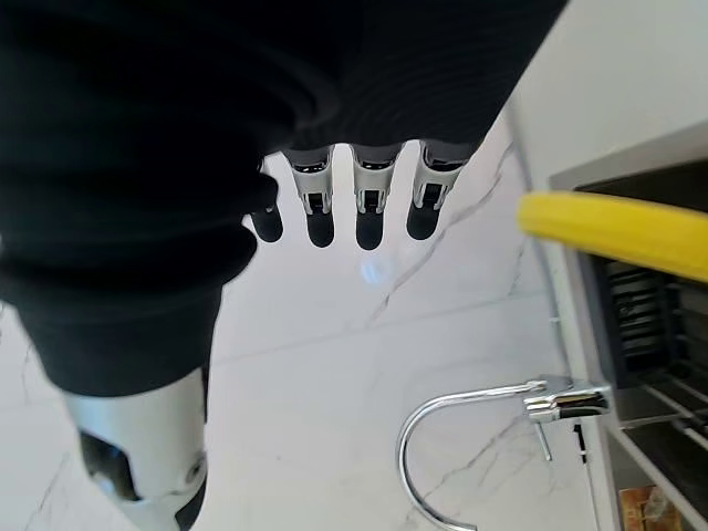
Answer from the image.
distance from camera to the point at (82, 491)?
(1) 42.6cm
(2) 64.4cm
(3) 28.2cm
(2) 64.4cm
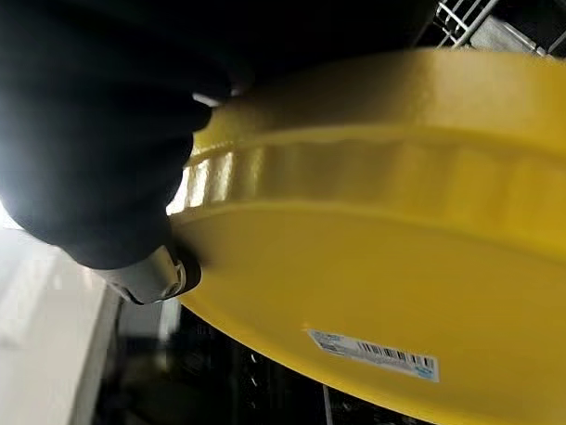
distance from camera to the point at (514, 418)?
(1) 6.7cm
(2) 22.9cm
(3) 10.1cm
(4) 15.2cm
(4) 15.2cm
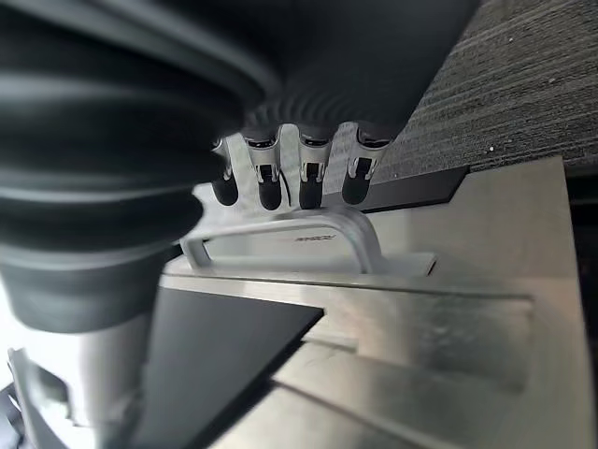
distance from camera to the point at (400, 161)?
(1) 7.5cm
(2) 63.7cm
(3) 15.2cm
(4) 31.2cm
(2) 63.7cm
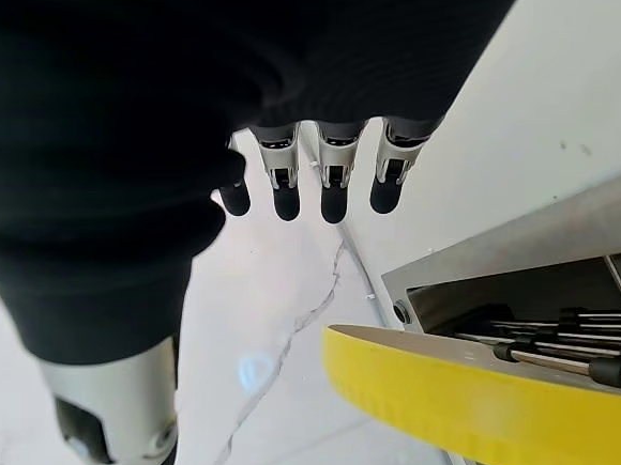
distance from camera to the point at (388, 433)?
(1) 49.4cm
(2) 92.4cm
(1) 49.4cm
